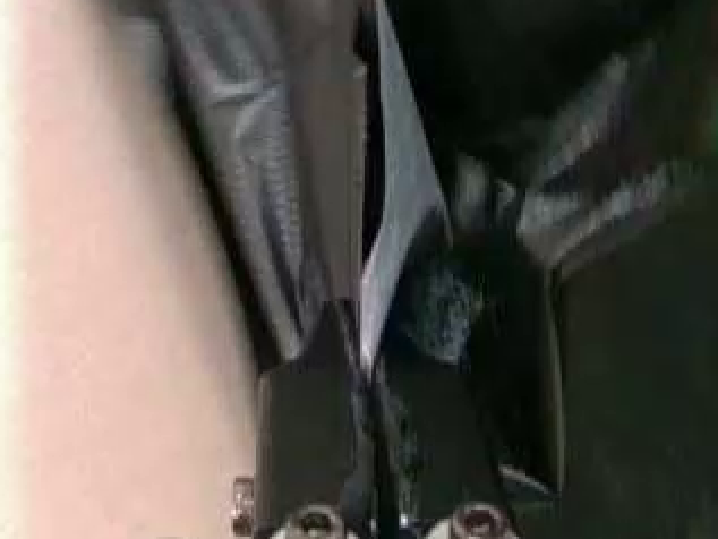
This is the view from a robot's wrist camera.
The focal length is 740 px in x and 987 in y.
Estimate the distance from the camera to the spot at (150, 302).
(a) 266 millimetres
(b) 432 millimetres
a

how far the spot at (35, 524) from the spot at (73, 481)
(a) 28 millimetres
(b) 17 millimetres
b

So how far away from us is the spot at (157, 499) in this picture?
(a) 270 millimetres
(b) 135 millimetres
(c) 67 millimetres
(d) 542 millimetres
a

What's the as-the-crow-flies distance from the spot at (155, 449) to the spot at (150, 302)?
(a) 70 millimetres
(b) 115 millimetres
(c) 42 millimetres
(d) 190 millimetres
c

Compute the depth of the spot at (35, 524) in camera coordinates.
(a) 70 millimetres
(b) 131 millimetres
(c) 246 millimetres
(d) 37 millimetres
c

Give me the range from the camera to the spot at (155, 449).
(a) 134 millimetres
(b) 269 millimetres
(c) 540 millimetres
b

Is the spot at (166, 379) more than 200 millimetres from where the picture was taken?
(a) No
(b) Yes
b

